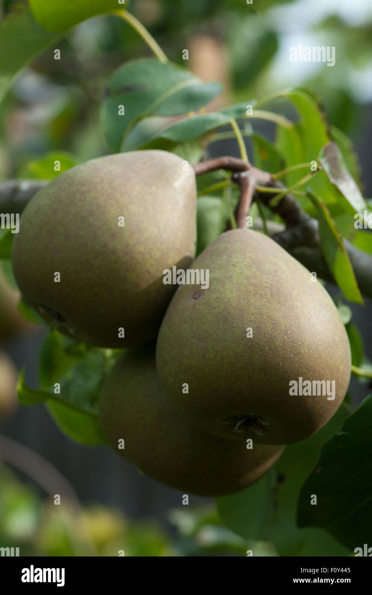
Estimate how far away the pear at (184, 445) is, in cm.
61.7
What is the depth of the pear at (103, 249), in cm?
59.7
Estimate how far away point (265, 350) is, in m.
0.574
